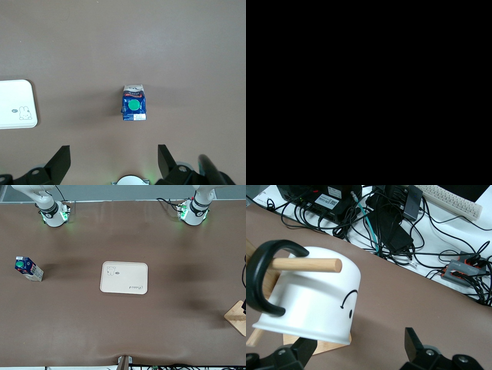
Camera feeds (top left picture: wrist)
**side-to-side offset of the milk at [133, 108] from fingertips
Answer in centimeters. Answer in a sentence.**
The lateral offset of the milk at [133, 108] from the gripper fingertips is 4.3 cm right.

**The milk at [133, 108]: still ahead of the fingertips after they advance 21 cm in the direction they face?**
yes

